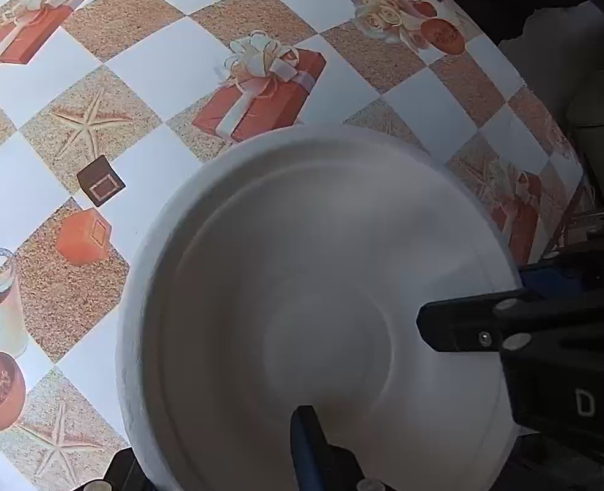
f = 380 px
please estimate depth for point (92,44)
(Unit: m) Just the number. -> 0.198
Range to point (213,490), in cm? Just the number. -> 9.5
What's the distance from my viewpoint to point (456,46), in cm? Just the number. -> 29.7
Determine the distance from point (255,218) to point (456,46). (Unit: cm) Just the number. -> 29.8
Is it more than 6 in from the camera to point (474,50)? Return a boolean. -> True
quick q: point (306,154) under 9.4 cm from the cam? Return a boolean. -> False
